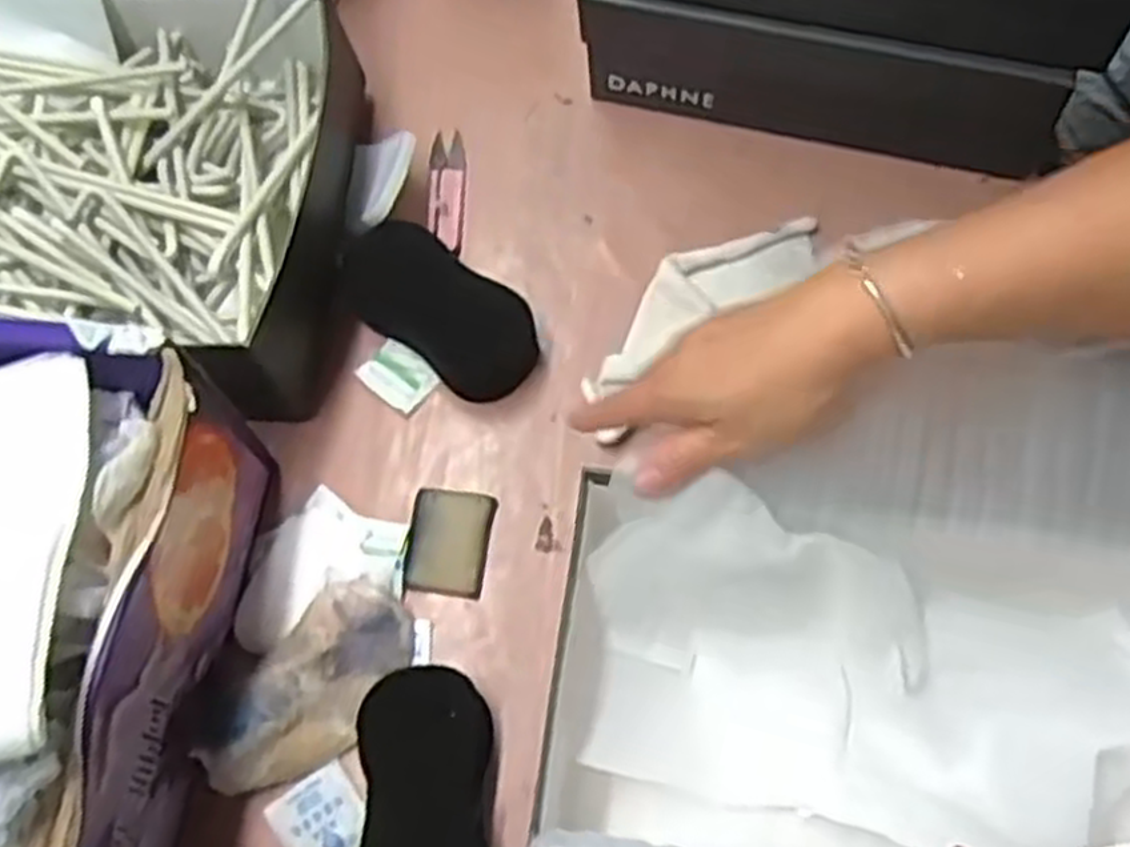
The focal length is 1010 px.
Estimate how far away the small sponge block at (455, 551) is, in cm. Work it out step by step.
Edge pixels: (459, 491), (444, 598)
Real size ≈ 6.1 cm
Size in pixels = √((459 − 444)² + (598 − 491)²) = 108 px
Depth = focal length × real size ÷ size in pixels = 1010 × 6.1 ÷ 108 = 57.0 cm
